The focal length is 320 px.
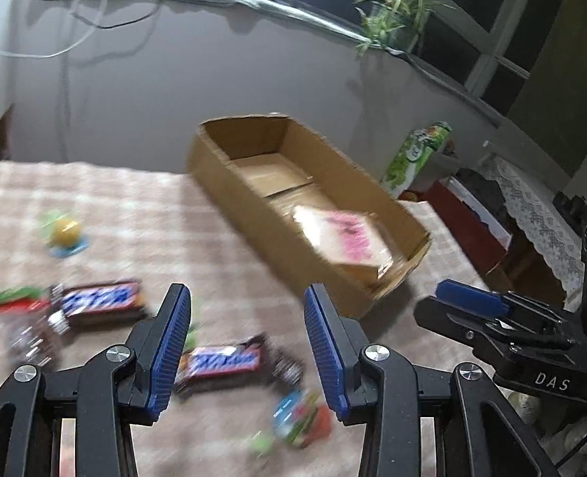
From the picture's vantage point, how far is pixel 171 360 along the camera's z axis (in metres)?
0.08

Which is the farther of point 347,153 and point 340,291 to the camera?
point 347,153

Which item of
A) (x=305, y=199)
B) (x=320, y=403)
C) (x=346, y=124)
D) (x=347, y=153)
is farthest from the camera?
(x=347, y=153)

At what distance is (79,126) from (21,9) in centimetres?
31.7

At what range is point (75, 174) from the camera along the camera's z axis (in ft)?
0.89

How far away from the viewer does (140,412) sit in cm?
6.2

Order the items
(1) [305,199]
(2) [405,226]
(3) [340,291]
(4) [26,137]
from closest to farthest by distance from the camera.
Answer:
1. (3) [340,291]
2. (2) [405,226]
3. (1) [305,199]
4. (4) [26,137]

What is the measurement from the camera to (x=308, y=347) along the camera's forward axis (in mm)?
263

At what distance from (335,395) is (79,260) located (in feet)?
0.77

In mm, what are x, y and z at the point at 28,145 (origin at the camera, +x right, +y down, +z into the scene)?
(-631, -213, 556)

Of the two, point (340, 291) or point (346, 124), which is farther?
point (346, 124)

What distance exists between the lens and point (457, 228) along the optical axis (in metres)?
0.85

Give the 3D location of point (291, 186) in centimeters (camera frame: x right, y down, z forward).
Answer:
(-0.3, -6.6, 40.6)

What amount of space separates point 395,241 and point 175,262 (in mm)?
258

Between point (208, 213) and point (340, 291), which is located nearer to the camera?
point (340, 291)

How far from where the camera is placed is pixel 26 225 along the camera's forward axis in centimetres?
21.0

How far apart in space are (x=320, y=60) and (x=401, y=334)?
62.9cm

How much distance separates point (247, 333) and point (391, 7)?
2.501ft

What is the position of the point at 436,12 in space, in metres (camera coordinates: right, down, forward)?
(0.853, -1.202, 1.336)

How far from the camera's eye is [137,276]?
0.24 m

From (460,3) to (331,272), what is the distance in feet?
6.48

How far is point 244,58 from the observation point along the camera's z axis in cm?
61.5

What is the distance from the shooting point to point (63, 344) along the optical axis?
0.17 metres
